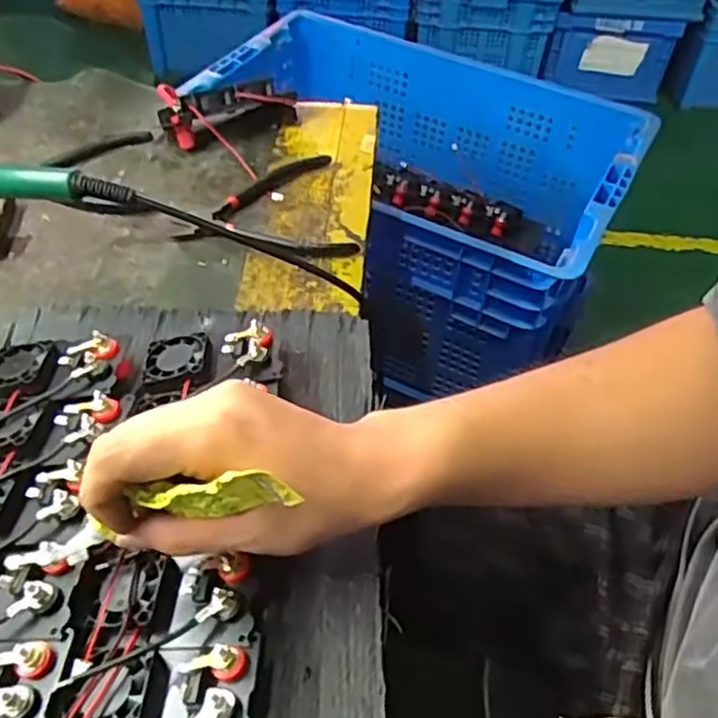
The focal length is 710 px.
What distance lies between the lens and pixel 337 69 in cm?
113.3

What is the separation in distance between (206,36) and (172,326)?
1778 mm

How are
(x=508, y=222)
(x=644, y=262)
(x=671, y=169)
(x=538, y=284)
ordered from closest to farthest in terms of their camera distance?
1. (x=538, y=284)
2. (x=508, y=222)
3. (x=644, y=262)
4. (x=671, y=169)

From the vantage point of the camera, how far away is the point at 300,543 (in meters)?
0.320

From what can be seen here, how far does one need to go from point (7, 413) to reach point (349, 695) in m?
0.251

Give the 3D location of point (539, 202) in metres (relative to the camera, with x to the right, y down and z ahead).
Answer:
(0.286, -0.248, 1.130)

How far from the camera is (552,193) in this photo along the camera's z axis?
1114mm

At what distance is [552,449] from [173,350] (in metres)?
0.244

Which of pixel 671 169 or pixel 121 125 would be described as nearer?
pixel 121 125

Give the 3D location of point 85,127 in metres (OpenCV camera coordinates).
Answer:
(-0.246, -0.209, 0.644)

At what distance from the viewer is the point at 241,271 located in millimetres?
543

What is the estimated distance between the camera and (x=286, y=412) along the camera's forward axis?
0.323m

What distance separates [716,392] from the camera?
35.9 centimetres

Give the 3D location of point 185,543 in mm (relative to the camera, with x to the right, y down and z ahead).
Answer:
(-77, 82, 316)

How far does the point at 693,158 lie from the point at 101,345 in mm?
1908

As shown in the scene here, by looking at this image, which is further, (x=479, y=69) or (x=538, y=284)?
(x=479, y=69)

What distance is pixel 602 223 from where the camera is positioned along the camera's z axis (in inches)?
32.08

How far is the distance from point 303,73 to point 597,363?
906 millimetres

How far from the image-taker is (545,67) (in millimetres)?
2033

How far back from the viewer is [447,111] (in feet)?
3.628

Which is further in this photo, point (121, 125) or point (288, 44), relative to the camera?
point (288, 44)

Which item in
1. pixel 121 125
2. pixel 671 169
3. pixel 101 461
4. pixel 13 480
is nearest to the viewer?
pixel 101 461

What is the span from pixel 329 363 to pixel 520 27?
5.790ft
